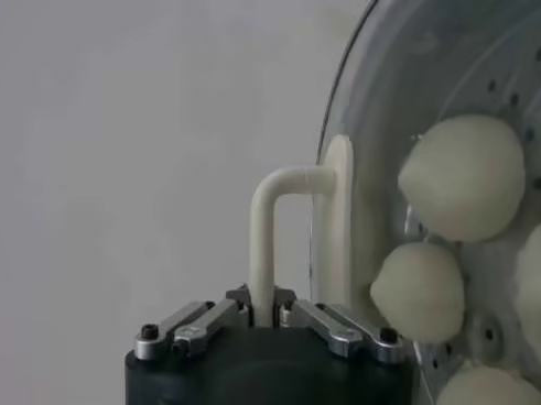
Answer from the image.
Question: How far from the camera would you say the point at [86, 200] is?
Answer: Roughly 49.9 cm from the viewpoint.

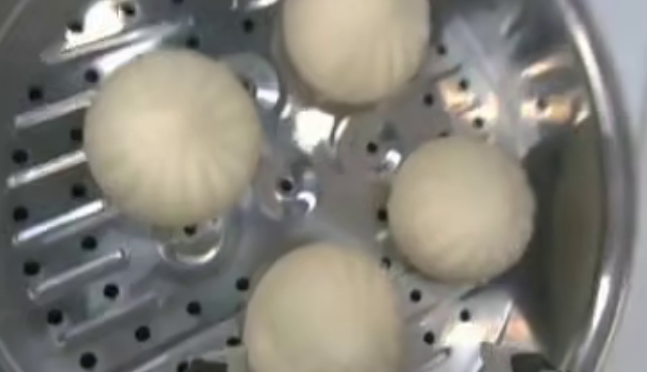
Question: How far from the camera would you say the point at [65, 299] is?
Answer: Roughly 25.8 cm from the viewpoint.

